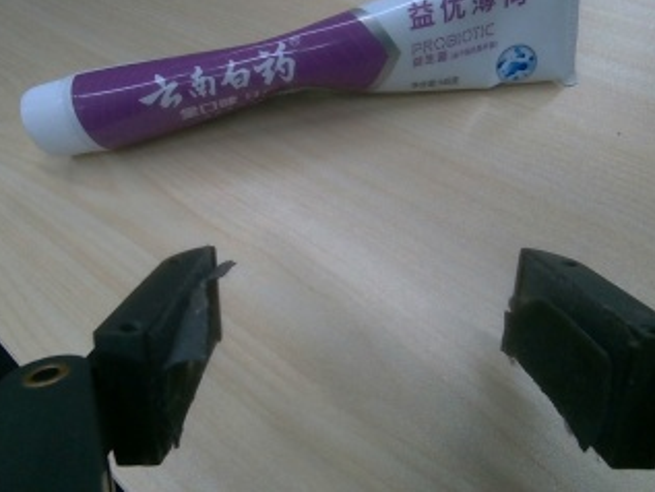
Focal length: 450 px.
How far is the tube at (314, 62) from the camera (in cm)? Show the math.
Actual span: about 19.2 cm
Edge pixels: (22, 105), (576, 25)
Apparent span = sqrt((576 - 22)^2 + (105 - 25)^2) = 560 px
Distance = focal length * actual span / apparent span = 450 * 19.2 / 560 = 15.4 cm
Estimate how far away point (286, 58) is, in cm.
14.3
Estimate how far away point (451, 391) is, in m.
0.119
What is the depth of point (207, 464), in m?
0.121
